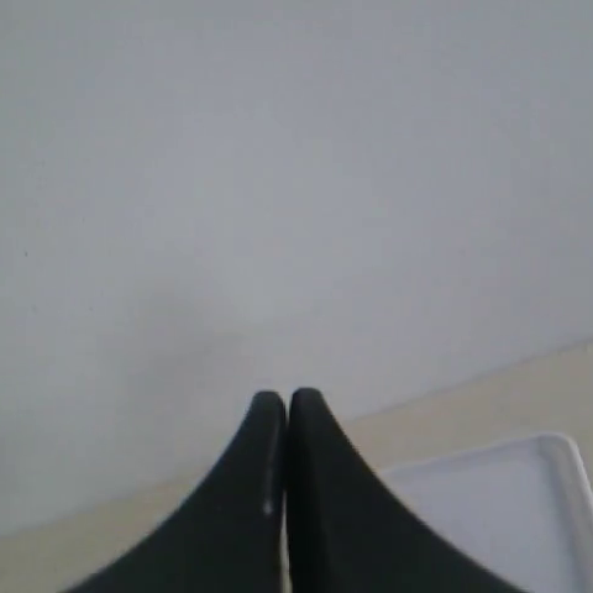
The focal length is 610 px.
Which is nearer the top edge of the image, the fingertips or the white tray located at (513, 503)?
The fingertips are closer to the top edge than the white tray located at (513, 503).
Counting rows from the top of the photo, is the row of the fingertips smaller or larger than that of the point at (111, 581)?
The row number is smaller for the fingertips.
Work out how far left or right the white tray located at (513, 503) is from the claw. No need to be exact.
18 cm right, approximately.
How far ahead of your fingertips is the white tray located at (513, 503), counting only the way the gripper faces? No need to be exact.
28 cm.
